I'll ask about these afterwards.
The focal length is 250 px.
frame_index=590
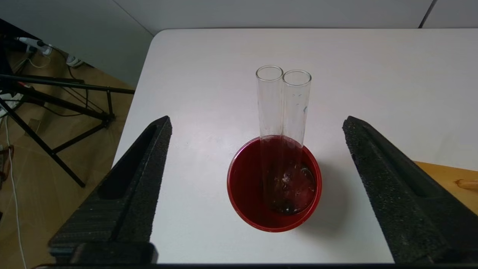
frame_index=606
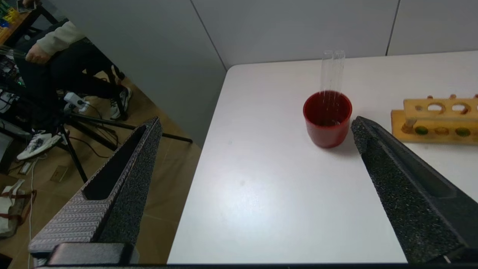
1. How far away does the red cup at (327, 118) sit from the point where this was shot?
504 millimetres.
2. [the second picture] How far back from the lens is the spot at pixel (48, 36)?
1278 millimetres.
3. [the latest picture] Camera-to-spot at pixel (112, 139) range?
1886 millimetres.
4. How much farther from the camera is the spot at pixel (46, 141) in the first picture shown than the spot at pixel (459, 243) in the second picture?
1615 millimetres.
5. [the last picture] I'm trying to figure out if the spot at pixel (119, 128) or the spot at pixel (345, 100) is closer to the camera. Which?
The spot at pixel (345, 100).
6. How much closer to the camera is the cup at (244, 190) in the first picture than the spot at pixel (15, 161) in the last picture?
1948 millimetres.
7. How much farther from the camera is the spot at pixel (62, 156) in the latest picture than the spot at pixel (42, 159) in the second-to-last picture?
369 millimetres.
